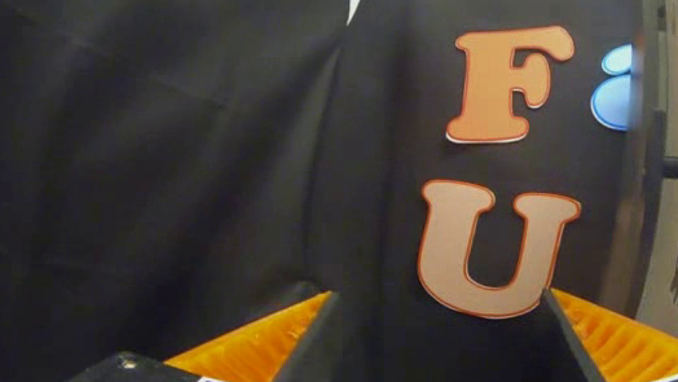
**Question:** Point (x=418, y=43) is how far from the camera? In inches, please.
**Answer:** ~36.3 inches

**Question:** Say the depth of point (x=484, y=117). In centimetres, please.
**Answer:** ~81.1 centimetres

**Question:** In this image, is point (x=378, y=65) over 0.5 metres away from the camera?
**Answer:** yes

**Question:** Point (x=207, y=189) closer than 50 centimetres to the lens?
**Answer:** no

